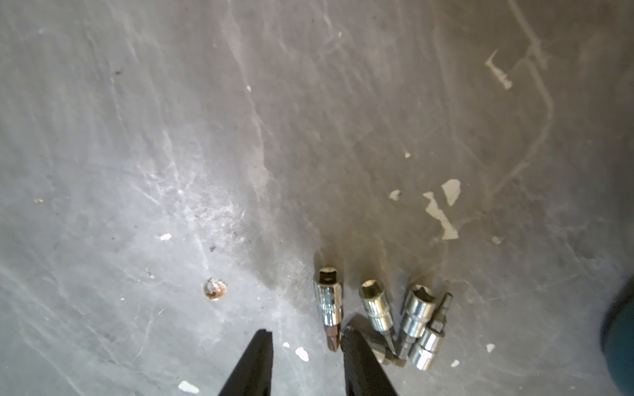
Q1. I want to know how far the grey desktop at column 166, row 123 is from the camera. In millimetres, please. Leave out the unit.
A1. 86

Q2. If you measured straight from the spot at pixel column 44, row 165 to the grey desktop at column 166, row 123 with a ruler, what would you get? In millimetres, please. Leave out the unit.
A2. 47

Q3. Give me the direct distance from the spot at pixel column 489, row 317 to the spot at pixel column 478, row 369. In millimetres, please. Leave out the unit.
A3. 32

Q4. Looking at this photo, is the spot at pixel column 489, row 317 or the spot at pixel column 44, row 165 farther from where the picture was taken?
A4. spot at pixel column 489, row 317

